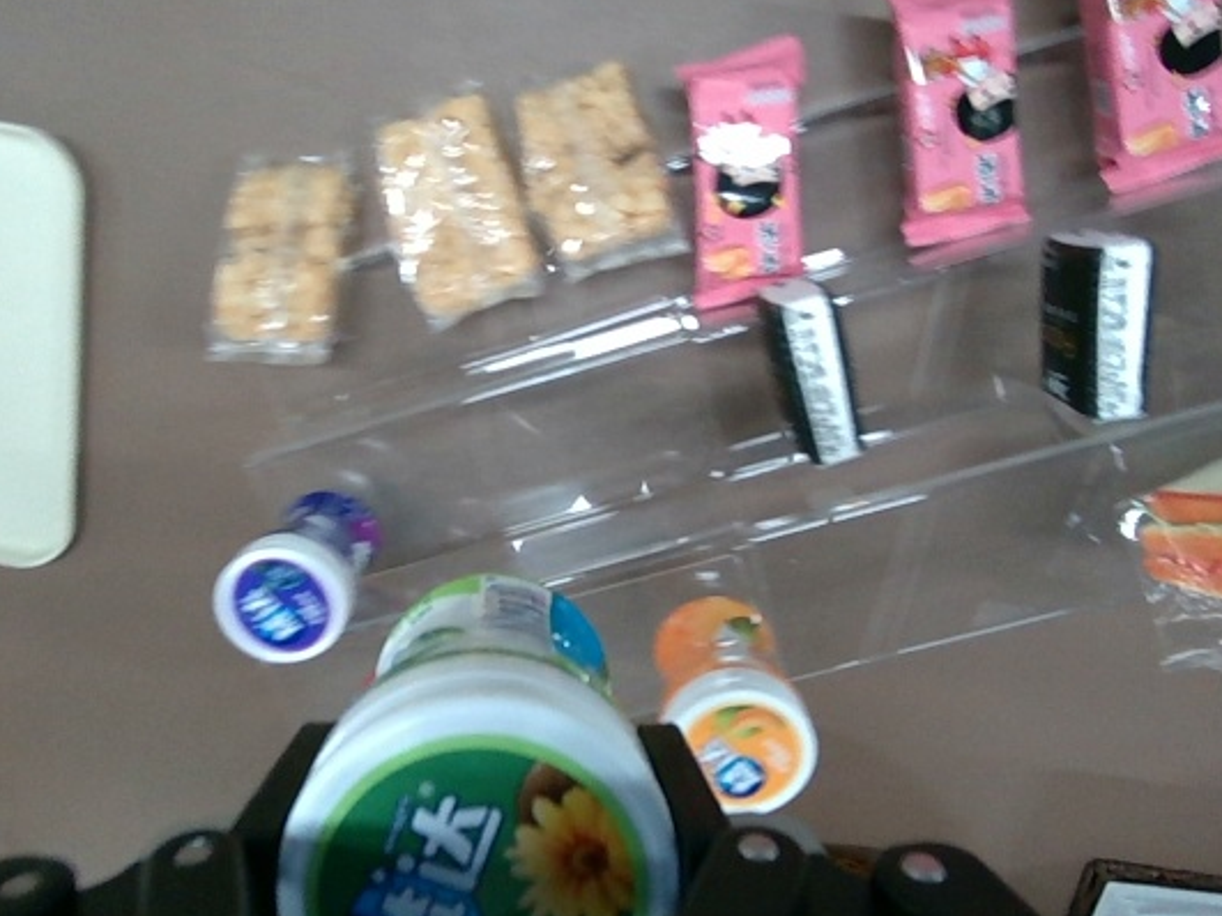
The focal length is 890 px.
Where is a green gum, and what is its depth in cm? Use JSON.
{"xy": [477, 827], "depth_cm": 11.7}
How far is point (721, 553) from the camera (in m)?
0.545
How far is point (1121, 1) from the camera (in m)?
0.399
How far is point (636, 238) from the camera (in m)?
0.445
